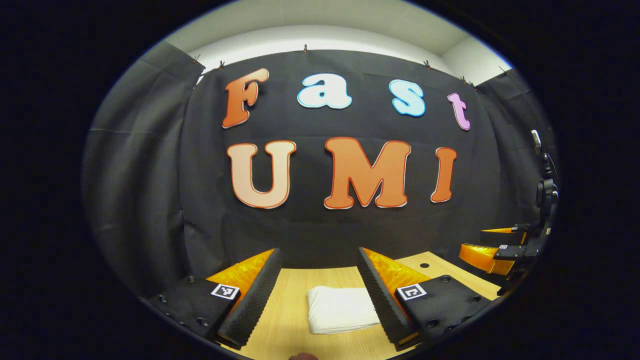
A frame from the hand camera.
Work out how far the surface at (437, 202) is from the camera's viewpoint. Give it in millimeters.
About 531mm from the camera.
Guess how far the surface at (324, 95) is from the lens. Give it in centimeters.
Approximately 52cm.
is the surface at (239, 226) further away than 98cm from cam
no
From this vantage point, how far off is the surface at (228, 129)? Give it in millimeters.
Roughly 532mm from the viewpoint.
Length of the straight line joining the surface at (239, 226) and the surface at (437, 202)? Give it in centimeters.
About 84cm.
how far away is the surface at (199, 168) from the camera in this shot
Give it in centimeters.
About 56cm.
